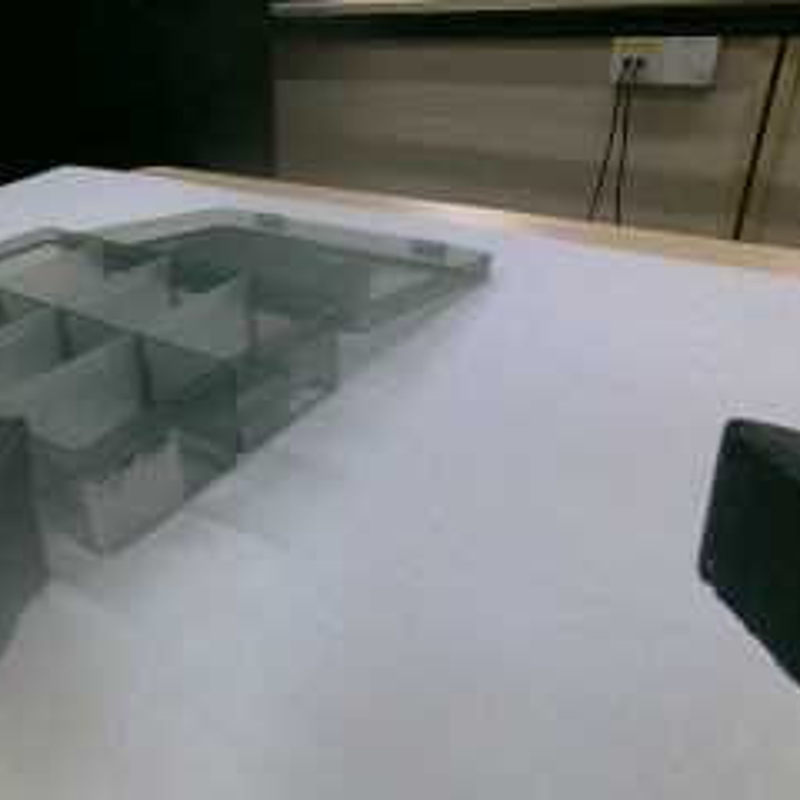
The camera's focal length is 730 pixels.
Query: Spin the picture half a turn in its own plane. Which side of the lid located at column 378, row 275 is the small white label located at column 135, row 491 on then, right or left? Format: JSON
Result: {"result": "right"}
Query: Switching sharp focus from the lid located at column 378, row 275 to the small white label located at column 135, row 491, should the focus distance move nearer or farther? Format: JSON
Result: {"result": "nearer"}
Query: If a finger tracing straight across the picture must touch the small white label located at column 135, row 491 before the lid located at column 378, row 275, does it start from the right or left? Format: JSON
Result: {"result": "left"}
